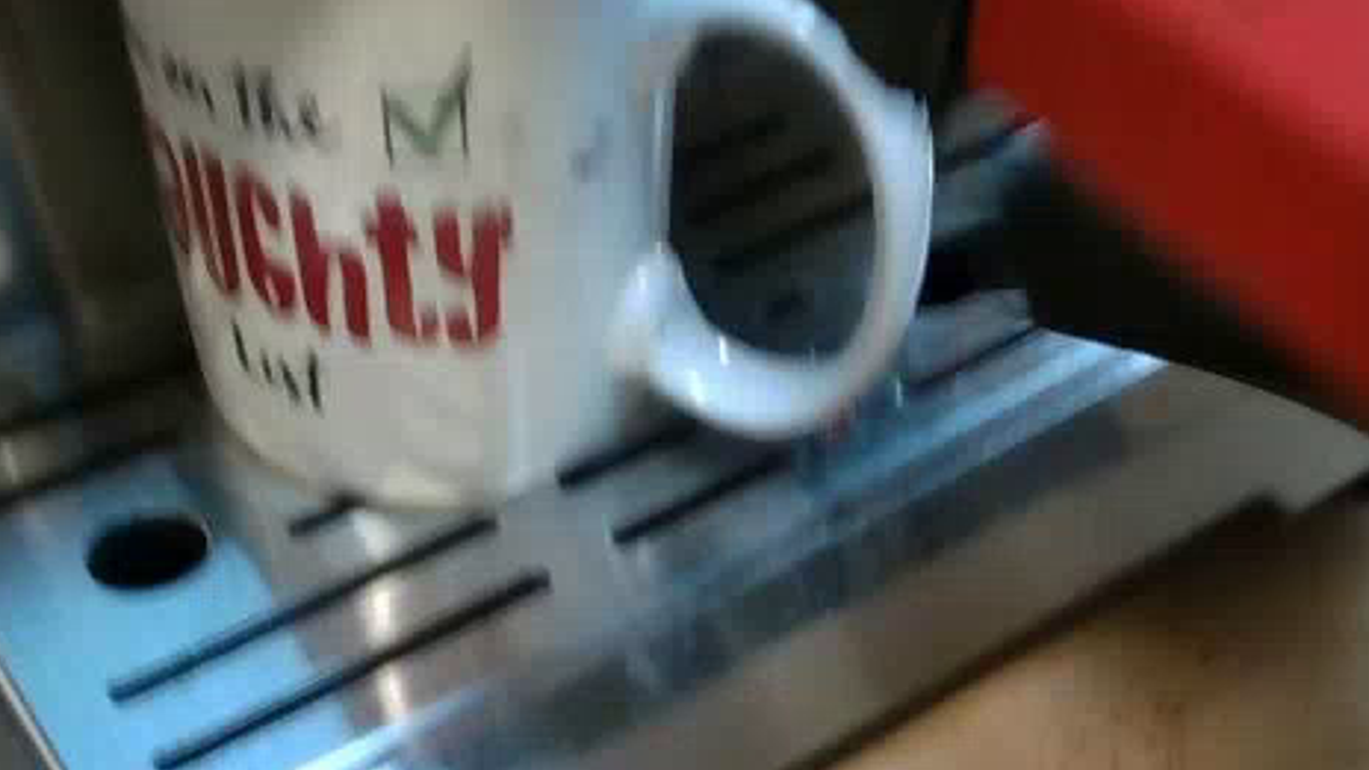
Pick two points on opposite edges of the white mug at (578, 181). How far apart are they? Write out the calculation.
Actual span ≈ 11.0 cm
Endpoints: (156, 161), (928, 199)
Span in the image = √((928 − 156)² + (199 − 161)²) = 773 px
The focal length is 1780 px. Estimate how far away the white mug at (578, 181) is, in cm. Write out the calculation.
Depth = focal length × actual span / span in the image = 1780 × 11.0 / 773 = 25.3 cm
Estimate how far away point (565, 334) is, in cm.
27.2
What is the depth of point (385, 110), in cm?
23.3
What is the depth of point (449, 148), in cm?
23.8
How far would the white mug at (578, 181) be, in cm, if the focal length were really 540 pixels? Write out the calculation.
Depth = focal length × actual span / span in the image = 540 × 11.0 / 773 = 7.7 cm
